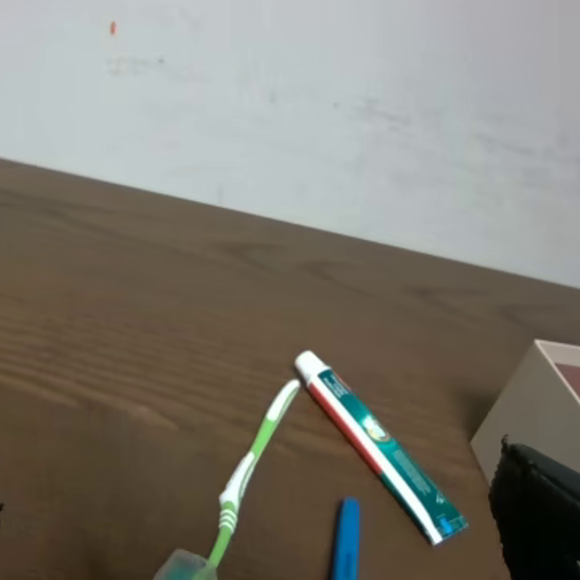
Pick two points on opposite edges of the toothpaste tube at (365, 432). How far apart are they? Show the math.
True size ≈ 14.4 cm
Endpoints: (300, 354), (451, 535)
Apparent size = √((451 - 300)² + (535 - 354)²) = 236 px
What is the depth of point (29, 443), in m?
0.29
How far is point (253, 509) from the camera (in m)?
0.28
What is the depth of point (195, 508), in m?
0.28
